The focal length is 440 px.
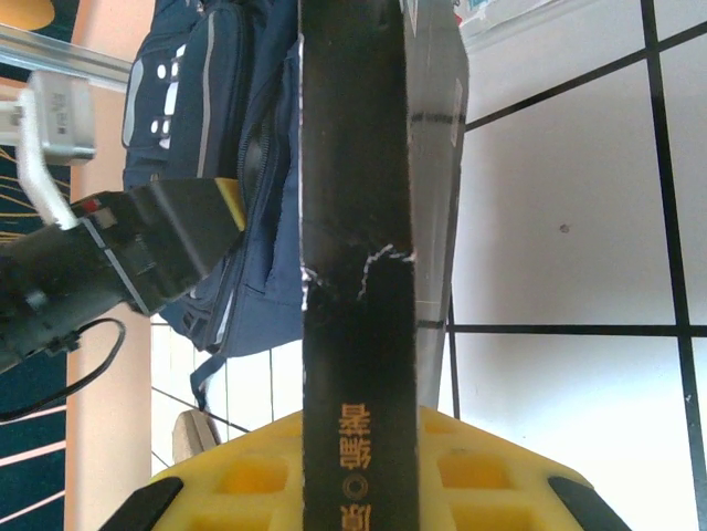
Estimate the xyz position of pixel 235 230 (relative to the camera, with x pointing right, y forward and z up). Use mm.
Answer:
(-73, 270, 24)

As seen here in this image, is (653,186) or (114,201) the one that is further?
(114,201)

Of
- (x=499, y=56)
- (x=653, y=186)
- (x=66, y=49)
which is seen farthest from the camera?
(x=66, y=49)

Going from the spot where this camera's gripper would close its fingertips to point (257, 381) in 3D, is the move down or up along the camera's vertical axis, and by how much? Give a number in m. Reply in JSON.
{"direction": "down", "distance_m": 0.066}

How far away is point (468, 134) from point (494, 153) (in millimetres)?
19

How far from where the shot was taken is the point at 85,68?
69.0cm

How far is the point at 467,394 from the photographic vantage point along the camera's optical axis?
0.22 m

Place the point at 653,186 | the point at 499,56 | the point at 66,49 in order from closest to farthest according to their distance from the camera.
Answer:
the point at 653,186, the point at 499,56, the point at 66,49

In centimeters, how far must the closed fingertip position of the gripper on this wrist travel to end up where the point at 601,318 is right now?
12.1

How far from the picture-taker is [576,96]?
17.6 centimetres

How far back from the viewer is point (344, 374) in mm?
52

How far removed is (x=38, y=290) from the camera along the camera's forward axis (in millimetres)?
217

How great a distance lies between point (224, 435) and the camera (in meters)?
0.46

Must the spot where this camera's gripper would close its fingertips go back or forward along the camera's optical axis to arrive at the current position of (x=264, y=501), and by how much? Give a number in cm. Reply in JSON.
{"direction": "back", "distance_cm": 3.5}

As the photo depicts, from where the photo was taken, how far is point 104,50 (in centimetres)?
68.0

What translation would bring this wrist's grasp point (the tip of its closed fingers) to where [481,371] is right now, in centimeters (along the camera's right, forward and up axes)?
(6.0, 11.7, -1.4)

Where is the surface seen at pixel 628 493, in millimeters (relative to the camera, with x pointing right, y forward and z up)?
(101, 159, -82)

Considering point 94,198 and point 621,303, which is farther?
point 94,198

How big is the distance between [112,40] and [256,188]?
1.915 feet

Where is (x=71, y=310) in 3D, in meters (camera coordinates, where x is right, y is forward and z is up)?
(-0.148, 0.227, -0.021)

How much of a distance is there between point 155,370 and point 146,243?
0.51 m

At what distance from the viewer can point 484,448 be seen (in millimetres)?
70

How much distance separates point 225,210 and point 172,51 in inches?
11.10

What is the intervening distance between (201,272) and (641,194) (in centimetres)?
22.0

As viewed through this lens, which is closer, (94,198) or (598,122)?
(598,122)

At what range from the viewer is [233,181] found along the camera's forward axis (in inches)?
10.60
